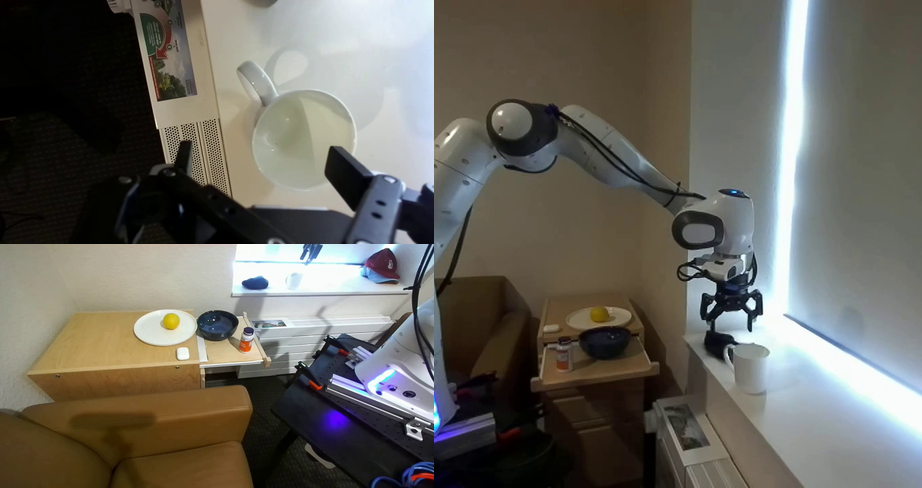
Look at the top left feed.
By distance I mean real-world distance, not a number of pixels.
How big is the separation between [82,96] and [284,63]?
1.01m

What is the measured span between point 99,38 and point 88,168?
1.883 feet

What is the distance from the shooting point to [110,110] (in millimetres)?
1083

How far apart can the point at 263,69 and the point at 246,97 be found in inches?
1.54

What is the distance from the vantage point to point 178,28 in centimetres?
44.6

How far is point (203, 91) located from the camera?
47.2cm

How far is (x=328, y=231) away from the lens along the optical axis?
0.08m

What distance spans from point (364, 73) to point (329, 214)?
0.894ft

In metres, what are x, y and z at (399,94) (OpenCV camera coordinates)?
(0.230, -0.037, 0.313)

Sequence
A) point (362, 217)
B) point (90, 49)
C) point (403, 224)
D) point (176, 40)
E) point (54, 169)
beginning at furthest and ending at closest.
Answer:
point (54, 169), point (90, 49), point (176, 40), point (403, 224), point (362, 217)

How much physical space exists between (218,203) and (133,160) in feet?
3.68

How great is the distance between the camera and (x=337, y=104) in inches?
8.60

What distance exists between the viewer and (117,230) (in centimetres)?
7.9

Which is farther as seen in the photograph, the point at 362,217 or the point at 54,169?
the point at 54,169

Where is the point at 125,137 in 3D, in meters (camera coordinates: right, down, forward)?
(-0.408, 0.064, 1.110)

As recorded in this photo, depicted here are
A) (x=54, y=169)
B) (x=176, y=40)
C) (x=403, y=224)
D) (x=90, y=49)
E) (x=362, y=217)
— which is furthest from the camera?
(x=54, y=169)

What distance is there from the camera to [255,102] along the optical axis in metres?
0.31

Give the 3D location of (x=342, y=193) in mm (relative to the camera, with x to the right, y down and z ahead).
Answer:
(71, 40, 141)

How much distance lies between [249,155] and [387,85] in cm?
19.3

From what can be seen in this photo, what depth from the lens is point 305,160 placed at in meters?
0.28

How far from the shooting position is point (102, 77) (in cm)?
105.9

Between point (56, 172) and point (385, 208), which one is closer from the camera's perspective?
point (385, 208)
